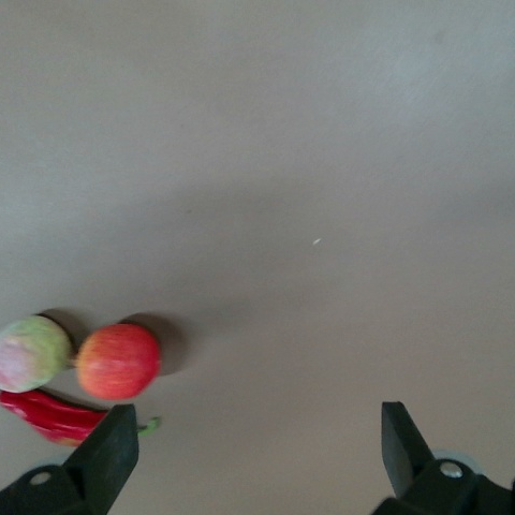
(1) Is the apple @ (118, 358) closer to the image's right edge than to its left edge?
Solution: No.
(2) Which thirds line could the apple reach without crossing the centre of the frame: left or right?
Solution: Left.
